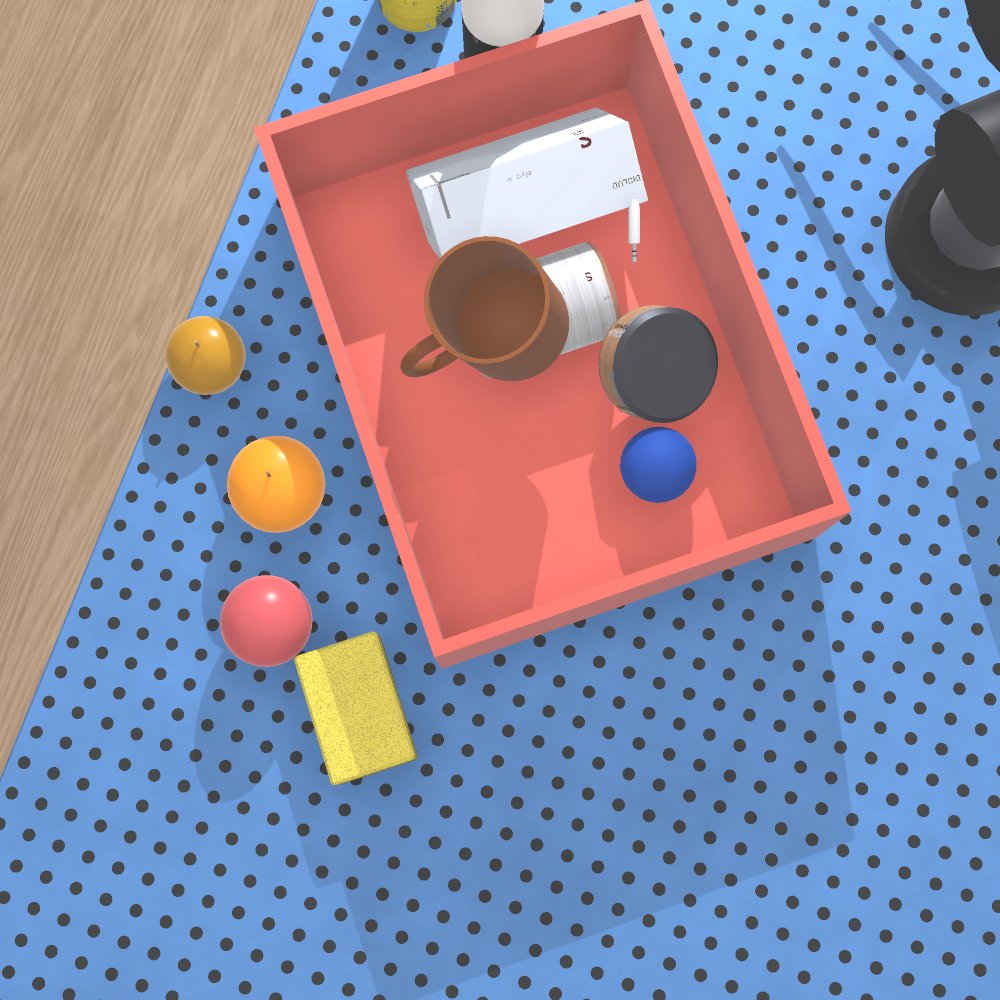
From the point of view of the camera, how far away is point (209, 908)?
3.534 feet

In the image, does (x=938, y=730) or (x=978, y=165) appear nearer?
(x=978, y=165)

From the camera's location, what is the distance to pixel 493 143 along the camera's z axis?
113.6cm

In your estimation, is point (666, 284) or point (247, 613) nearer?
point (247, 613)

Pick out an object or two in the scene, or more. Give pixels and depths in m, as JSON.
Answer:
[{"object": "sponge", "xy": [355, 708], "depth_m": 1.063}, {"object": "box", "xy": [530, 182], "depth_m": 1.064}]

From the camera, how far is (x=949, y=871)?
108.0 centimetres

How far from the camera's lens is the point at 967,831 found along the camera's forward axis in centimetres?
108.5

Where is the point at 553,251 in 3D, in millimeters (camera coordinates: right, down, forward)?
(42, -195, 1162)

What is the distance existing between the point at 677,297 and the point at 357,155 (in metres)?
0.27

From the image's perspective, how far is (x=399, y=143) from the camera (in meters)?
1.14

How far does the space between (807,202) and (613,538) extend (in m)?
0.31

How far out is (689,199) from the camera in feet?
3.65

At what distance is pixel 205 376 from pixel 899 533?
21.12 inches

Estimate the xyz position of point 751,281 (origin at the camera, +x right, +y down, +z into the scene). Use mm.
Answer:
(176, -153, 1035)

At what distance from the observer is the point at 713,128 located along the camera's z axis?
3.881 ft

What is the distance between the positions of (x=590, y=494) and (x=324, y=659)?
23.7 centimetres

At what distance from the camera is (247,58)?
210.8cm
